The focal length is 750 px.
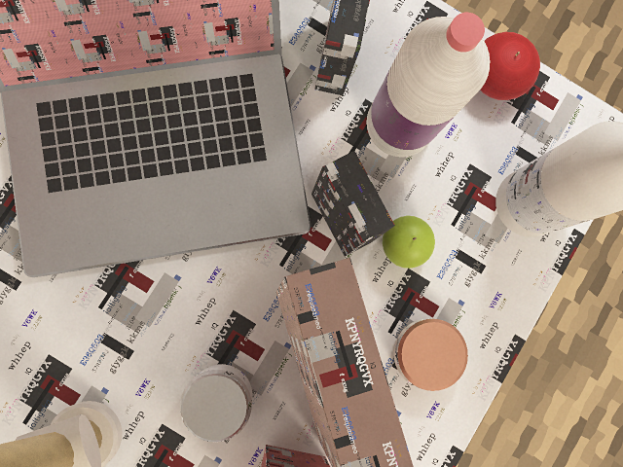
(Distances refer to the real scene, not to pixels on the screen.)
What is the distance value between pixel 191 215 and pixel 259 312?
144mm

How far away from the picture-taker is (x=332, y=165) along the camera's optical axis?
77.2 cm

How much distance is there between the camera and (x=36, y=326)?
896 mm

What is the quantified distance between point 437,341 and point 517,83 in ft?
1.066

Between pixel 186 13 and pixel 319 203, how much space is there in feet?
0.880

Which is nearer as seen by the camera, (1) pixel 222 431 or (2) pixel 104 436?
(1) pixel 222 431

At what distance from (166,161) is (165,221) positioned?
7.4cm

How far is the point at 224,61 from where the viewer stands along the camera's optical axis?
0.937 metres

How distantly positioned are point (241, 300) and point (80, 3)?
0.382m

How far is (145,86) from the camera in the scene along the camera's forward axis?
36.49 inches

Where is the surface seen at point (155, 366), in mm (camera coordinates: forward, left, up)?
(900, 186, -158)

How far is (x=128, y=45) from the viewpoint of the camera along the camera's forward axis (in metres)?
0.885

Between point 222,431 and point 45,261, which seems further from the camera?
point 45,261

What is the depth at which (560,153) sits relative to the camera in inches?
29.87

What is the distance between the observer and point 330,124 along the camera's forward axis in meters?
0.950

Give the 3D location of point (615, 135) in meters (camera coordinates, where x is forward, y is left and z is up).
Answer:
(0.691, -0.281, 0.090)

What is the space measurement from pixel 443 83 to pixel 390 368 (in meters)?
0.377

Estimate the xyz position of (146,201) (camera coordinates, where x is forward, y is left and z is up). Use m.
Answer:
(0.910, 0.199, 0.038)

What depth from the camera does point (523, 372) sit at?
1.610m

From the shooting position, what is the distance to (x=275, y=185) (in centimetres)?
92.4
